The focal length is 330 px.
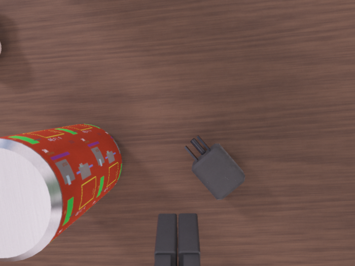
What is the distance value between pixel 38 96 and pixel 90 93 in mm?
47

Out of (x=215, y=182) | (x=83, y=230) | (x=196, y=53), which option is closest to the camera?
(x=215, y=182)

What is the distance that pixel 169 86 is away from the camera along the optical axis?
0.274 metres

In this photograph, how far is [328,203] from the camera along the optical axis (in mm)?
269

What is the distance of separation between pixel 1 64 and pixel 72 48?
6.7 centimetres

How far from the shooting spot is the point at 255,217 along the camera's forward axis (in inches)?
10.89

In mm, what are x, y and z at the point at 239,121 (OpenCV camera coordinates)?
(51, -10, 271)

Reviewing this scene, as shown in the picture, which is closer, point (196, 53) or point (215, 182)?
point (215, 182)

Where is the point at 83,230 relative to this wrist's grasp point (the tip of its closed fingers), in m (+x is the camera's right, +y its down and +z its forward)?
(-0.084, 0.038, 0.125)

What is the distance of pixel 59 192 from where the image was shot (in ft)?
0.545

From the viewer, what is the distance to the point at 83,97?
0.282 metres

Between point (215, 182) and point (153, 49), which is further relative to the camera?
point (153, 49)

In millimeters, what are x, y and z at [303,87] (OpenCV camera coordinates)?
(101, -37, 263)

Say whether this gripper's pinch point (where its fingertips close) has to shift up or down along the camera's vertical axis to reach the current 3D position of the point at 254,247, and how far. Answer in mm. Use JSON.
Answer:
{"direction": "down", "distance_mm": 49}

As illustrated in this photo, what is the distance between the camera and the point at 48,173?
0.540 ft

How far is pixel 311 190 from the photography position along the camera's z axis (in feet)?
0.885

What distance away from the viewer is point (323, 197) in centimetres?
26.9

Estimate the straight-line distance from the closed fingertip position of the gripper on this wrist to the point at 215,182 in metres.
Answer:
0.084

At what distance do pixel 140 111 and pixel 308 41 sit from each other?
0.484ft

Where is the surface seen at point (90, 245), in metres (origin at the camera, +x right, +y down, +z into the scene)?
(-0.079, 0.101, 0.294)

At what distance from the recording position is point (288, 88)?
0.264 meters

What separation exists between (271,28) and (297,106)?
0.216 ft

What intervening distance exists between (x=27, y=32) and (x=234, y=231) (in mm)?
248

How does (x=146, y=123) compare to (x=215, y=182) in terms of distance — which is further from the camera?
(x=146, y=123)

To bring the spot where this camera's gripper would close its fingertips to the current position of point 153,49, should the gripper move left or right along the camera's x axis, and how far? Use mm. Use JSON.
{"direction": "left", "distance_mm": 21}

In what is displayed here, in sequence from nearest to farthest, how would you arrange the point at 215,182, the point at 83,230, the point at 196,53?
the point at 215,182 < the point at 196,53 < the point at 83,230

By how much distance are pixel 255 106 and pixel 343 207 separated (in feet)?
0.359
